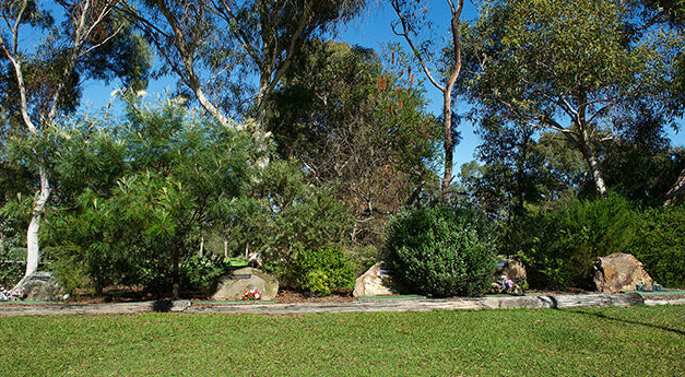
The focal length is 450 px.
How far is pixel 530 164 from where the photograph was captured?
1621 centimetres

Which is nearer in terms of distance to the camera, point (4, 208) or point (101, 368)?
point (101, 368)

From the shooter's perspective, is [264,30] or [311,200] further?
[264,30]

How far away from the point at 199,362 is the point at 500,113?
12.5 meters

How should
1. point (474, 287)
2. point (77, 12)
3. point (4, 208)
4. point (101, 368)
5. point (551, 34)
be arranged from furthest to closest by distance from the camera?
point (77, 12), point (551, 34), point (474, 287), point (4, 208), point (101, 368)

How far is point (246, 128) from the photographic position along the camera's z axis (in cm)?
868

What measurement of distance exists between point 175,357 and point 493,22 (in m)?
12.6

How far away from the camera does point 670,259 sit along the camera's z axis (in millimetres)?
9198

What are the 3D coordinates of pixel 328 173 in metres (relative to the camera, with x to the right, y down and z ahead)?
(-0.51, -0.54, 16.03)

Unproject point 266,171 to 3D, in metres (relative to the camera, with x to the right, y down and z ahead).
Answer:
(-1.53, -0.35, 8.96)

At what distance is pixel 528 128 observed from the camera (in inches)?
592

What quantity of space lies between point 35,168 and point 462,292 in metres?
7.42

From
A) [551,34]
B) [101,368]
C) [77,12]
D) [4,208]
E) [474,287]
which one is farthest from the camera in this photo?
[77,12]

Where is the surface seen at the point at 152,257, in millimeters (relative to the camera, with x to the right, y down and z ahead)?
(-3332, 1207, 7783)

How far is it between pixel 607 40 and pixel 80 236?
11.6 metres

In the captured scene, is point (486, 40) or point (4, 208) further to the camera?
point (486, 40)

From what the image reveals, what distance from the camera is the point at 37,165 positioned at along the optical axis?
22.8 ft

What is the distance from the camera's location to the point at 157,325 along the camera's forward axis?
245 inches

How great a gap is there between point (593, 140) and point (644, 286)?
6680 mm

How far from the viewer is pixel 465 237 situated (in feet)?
25.9

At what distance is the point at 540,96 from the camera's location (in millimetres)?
12761

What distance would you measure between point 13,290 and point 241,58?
9276mm

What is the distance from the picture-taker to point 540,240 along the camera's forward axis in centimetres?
896
